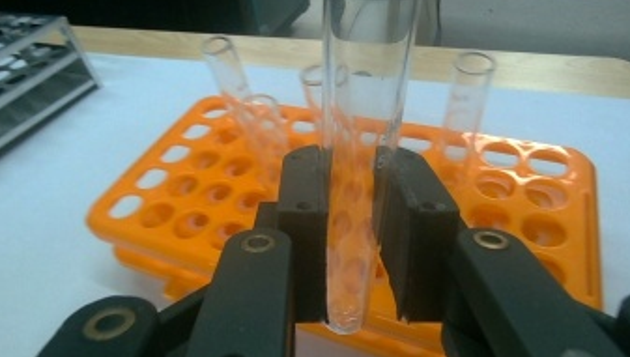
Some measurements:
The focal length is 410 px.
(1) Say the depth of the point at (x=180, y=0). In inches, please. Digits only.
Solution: 58.1
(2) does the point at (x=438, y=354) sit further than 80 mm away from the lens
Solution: yes
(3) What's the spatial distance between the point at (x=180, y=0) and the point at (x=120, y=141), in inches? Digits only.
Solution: 52.0
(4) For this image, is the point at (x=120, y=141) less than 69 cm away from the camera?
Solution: yes
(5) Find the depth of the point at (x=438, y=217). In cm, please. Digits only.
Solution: 7.5
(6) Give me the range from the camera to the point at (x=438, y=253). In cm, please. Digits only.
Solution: 7.8
